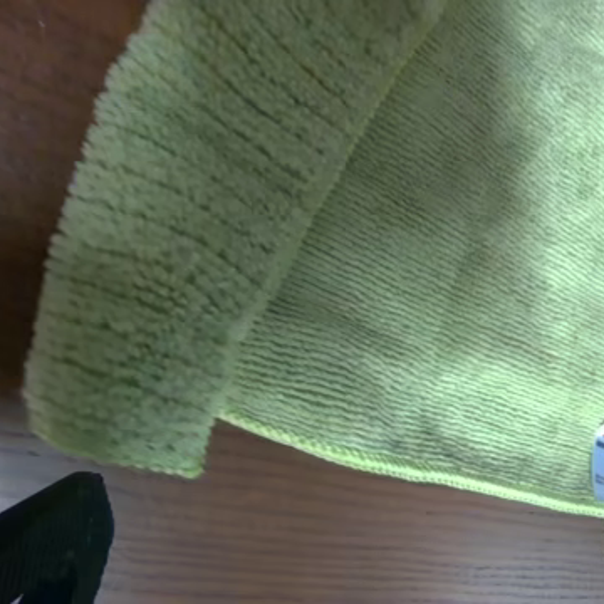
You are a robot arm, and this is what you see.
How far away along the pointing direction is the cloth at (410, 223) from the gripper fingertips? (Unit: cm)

8.1cm

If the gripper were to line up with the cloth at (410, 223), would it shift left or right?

right

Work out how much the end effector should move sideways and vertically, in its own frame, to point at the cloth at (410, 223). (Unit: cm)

1.8cm right and 2.3cm up

